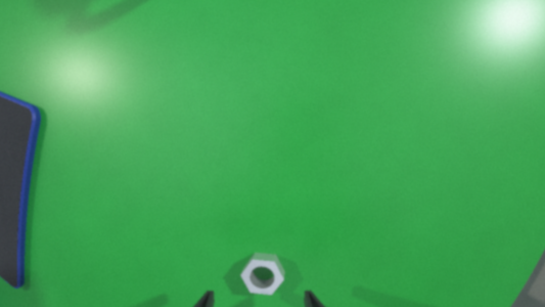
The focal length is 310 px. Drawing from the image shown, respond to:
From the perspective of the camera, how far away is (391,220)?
0.153m

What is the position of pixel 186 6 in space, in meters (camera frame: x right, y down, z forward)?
(-0.046, -0.082, 0.155)

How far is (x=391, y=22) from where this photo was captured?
0.482ft

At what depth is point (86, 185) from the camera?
0.544 ft

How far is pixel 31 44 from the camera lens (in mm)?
165

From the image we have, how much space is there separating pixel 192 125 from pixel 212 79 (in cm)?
2.6

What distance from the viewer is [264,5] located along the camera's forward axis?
0.498 feet

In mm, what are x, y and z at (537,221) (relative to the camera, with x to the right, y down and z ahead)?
(169, 41, 145)

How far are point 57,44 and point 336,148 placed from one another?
187 mm

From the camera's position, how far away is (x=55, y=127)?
166 millimetres

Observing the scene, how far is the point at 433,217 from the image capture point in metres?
0.151

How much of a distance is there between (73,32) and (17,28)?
65 mm

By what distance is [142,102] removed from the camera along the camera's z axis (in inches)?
6.29

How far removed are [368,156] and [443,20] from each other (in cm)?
8.8
